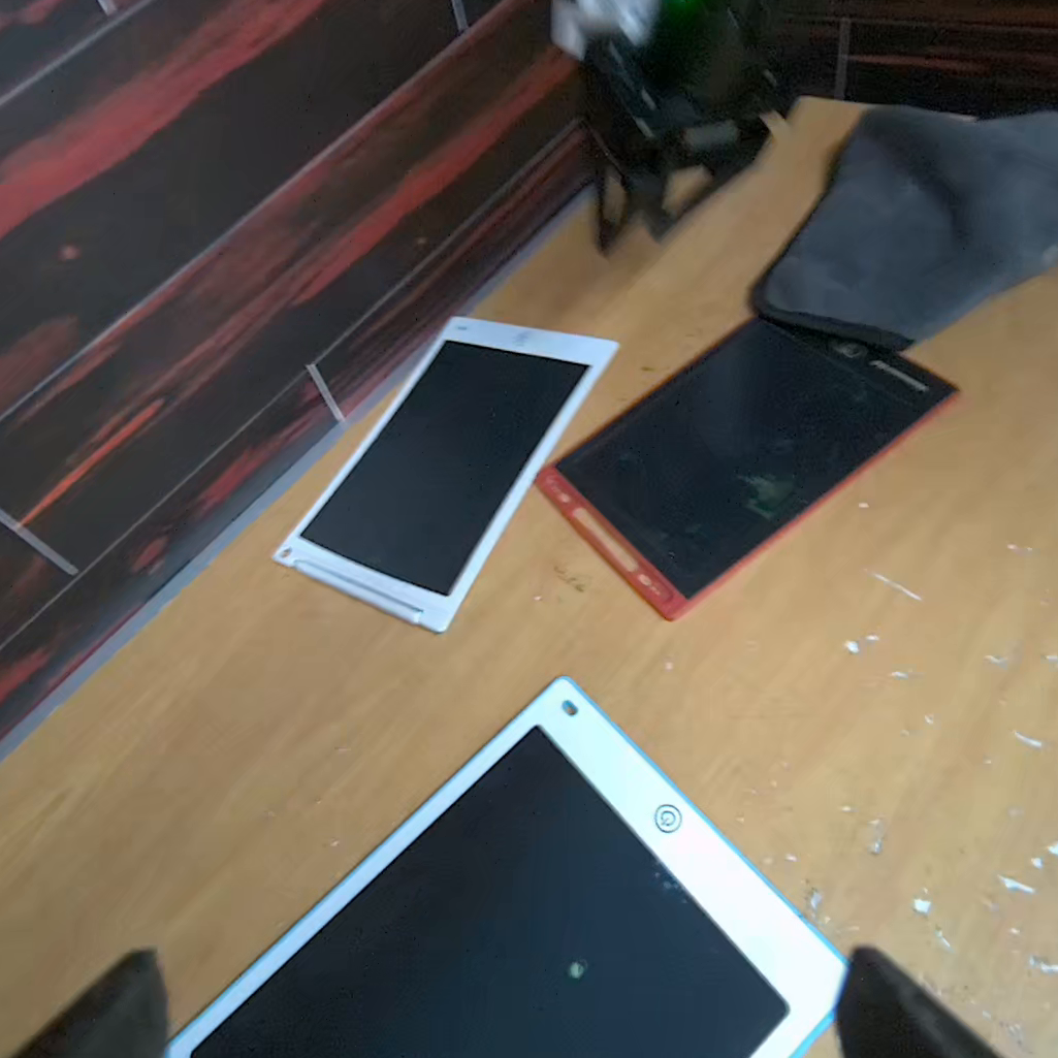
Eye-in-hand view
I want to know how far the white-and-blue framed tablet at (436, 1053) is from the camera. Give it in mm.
I'd say 308 mm.

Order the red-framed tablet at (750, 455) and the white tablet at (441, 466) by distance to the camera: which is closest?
The red-framed tablet is nearer the lens.

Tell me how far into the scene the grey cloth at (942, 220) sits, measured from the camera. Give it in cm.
About 44.5 cm from the camera.

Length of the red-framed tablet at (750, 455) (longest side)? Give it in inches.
Around 8.5 in, longest side.

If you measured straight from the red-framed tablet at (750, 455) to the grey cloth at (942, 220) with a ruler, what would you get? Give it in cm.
Roughly 19.6 cm.

